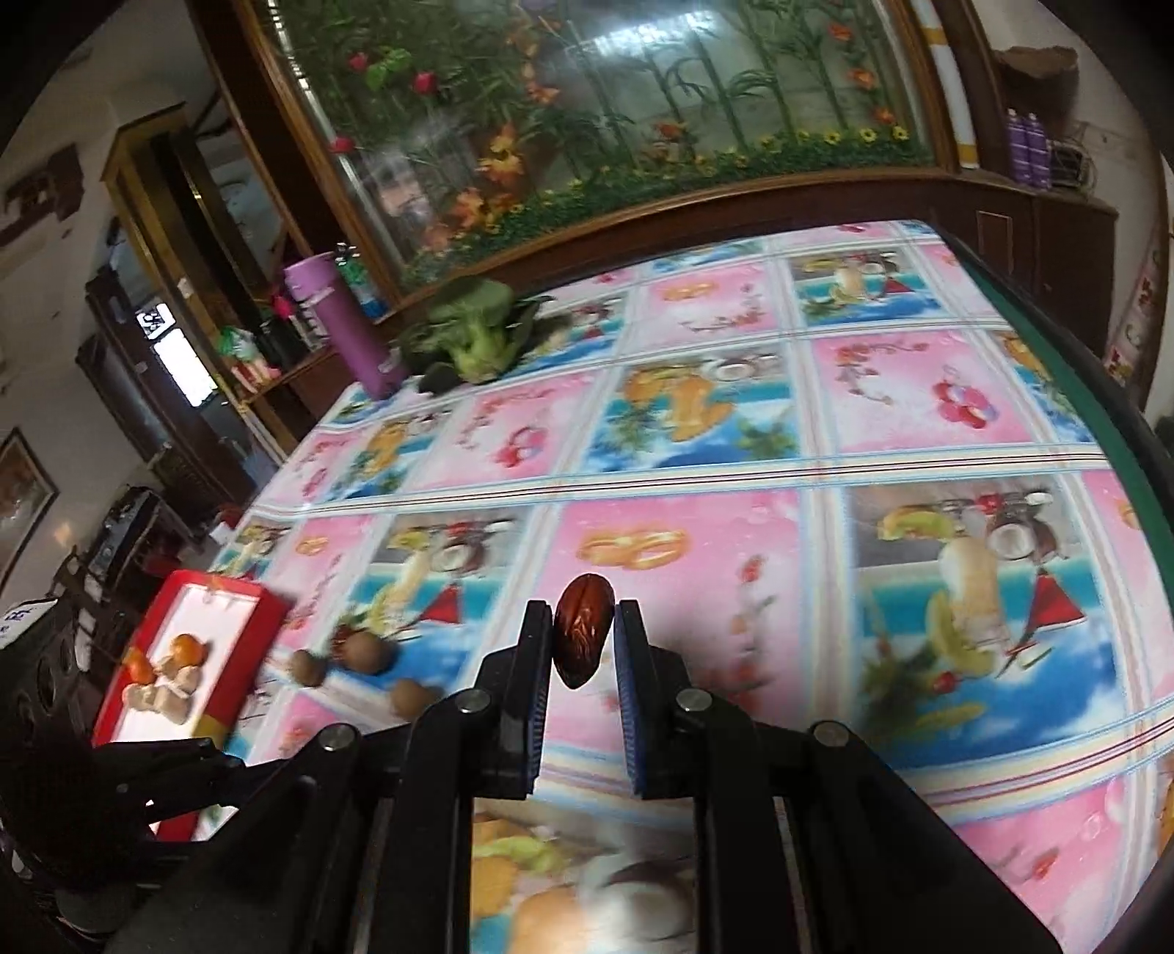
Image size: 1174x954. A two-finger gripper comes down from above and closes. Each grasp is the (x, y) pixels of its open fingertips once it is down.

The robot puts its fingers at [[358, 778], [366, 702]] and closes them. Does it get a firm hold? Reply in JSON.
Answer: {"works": false, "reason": "misses"}

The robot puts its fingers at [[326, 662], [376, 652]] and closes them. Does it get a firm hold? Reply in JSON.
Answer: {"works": false, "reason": "finger_hits_object"}

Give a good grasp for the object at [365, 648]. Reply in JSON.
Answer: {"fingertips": [[351, 693], [370, 628]]}

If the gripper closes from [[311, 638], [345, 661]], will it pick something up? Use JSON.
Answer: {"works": false, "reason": "slips"}

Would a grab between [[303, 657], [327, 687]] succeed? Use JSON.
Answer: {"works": true}

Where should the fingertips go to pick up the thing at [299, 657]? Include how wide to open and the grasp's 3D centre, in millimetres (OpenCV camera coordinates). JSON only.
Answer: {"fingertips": [[286, 707], [340, 640]], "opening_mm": 58, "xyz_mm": [-158, 105, 216]}

